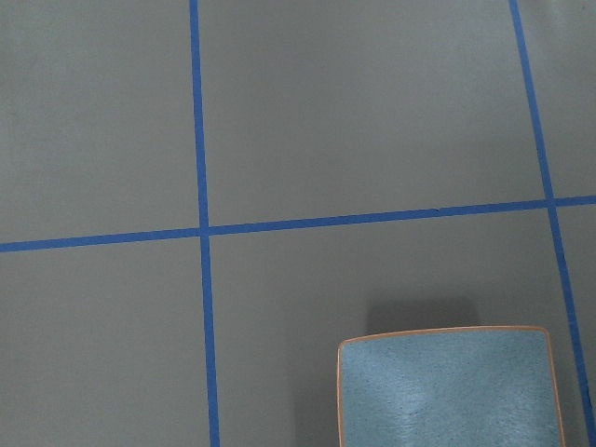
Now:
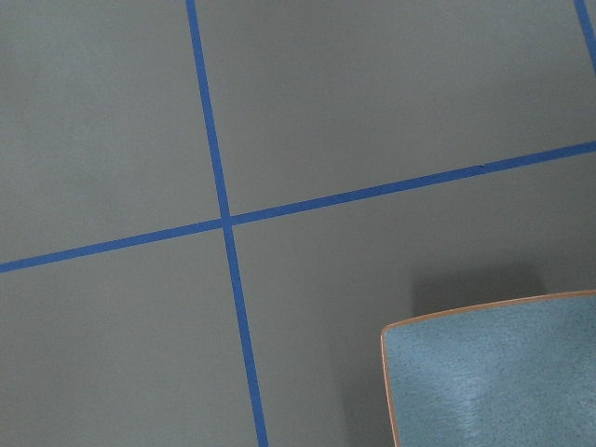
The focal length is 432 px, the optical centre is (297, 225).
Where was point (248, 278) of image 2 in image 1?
[218, 286]
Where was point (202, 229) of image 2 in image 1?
[180, 235]
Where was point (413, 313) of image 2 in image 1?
[366, 331]
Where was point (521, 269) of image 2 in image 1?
[461, 303]
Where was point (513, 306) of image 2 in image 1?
[452, 334]
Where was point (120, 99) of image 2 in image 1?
[115, 102]
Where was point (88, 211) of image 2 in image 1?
[69, 205]
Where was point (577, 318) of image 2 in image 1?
[503, 349]
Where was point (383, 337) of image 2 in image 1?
[340, 351]
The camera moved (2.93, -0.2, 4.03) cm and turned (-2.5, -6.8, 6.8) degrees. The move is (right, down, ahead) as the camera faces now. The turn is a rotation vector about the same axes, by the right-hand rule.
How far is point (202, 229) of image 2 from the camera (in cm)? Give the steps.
In image 1: (180, 235)
Lens distortion: small
Corrected for the turn = (180, 235) rotated by (2.5, 6.8, -6.8) degrees = (234, 227)
Shift in x = 234 - 202 = 32 px
Pixels from centre = 234 - 297 = -63 px
Depth = (focal length * move right - pixels from centre * move ahead) / shift = (432 * 2.93 - (-63) * 4.03) / 32 = (1265.76 - (-253.89)) / 32 = 1519.65 / 32 = 47.5 cm
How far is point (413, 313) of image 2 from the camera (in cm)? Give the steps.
In image 1: (366, 331)
Lens distortion: small
Corrected for the turn = (366, 331) rotated by (2.5, 6.8, -6.8) degrees = (430, 302)
Shift in x = 430 - 413 = 17 px
Pixels from centre = 430 - 297 = 133 px
Depth = (focal length * move right - pixels from centre * move ahead) / shift = (432 * 2.93 - 133 * 4.03) / 17 = (1265.76 - 535.99) / 17 = 729.77 / 17 = 42.9 cm
